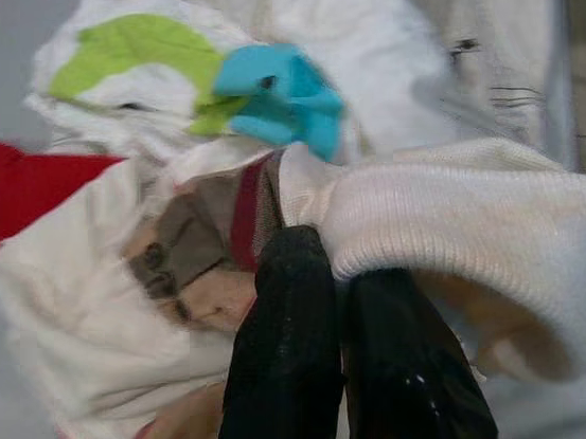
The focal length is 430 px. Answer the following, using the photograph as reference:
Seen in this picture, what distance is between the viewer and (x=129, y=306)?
22.8cm

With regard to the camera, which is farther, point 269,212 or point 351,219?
point 269,212

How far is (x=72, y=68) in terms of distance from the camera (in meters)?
0.392

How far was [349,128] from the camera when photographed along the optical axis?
0.191m

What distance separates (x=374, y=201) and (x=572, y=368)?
0.148 ft

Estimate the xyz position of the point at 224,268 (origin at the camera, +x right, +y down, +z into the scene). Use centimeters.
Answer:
(-2.3, 1.7, 14.8)

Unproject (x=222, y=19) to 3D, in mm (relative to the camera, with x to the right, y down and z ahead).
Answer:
(-57, -160, 342)

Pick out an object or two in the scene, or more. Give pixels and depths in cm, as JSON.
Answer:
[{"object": "cream knit garment", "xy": [461, 222], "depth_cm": 7.2}]

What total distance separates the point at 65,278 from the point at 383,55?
21.5 cm

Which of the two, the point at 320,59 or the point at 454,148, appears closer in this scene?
the point at 454,148

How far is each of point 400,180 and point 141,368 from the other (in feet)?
0.565

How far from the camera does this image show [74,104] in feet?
1.238

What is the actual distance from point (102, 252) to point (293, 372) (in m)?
0.232

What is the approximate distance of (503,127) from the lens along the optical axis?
217 millimetres

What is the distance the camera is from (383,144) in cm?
18.5

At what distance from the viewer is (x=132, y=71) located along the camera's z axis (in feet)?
1.103

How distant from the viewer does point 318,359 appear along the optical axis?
63 millimetres

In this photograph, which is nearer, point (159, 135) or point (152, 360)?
point (152, 360)
